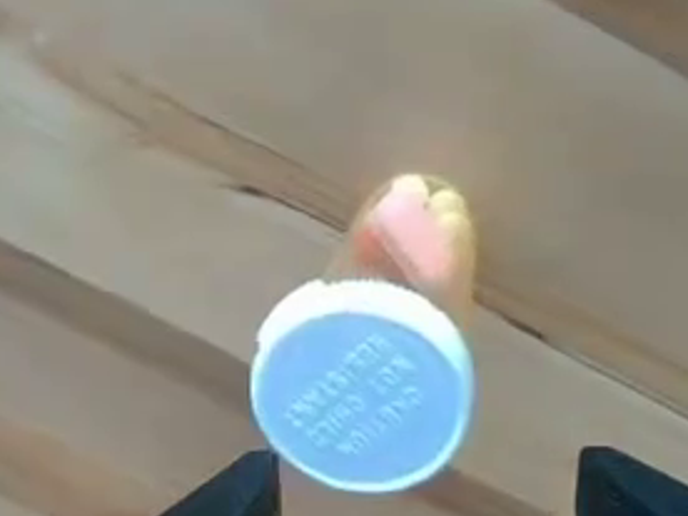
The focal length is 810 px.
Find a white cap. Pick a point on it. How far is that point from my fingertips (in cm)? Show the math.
Where the fingertips would meet: at (444, 482), depth: about 10.9 cm
White cap: at (345, 330), depth: about 8.3 cm
Forward = object depth - fingertip depth = 8.3 - 10.9 = -2.6 cm
Right of the fingertips: about -1.3 cm
Down from the fingertips: about -2.0 cm
Straight-line distance = sqrt(forward^2 + right^2 + down^2) = sqrt((-2.6)^2 + (-1.3)^2 + (-2.0)^2) = 3.5 cm
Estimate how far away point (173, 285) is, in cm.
16.5
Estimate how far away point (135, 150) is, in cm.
15.2
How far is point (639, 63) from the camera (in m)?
0.131
